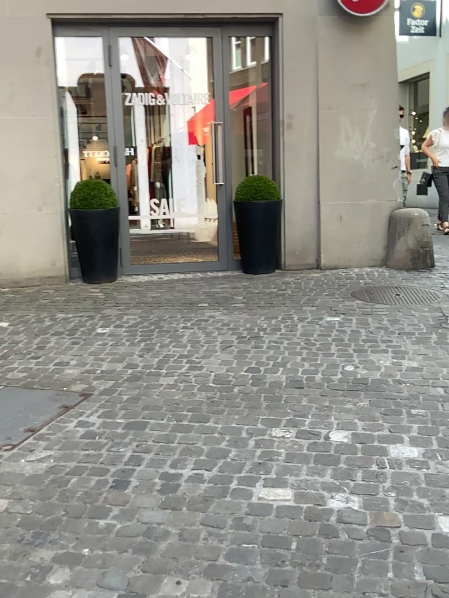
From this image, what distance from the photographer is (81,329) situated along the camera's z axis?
489 cm

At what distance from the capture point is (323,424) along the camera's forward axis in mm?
3291

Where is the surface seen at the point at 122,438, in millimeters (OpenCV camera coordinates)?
(-453, 623, 3223)

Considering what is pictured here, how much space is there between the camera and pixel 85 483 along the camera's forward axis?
282 centimetres

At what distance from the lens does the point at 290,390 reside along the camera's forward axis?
3723mm

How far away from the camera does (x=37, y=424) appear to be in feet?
11.2

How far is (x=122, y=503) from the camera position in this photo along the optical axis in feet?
8.70

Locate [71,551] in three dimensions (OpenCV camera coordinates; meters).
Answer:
(-0.50, 0.83, 2.36)

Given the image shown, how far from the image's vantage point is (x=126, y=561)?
2.29 metres

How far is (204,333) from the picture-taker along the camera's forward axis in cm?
474

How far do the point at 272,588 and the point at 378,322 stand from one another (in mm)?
2979

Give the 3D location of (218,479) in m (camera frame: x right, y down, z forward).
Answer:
(-0.02, 0.70, 2.81)

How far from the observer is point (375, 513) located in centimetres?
252
